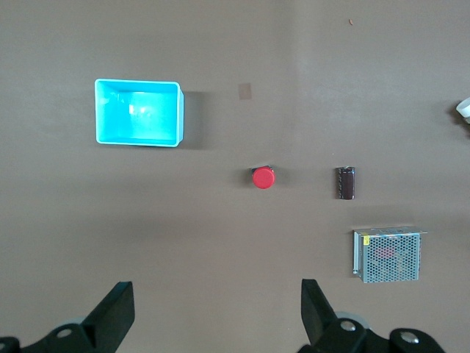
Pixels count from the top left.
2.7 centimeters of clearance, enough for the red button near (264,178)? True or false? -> False.
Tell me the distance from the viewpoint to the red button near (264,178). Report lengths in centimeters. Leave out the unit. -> 49.0
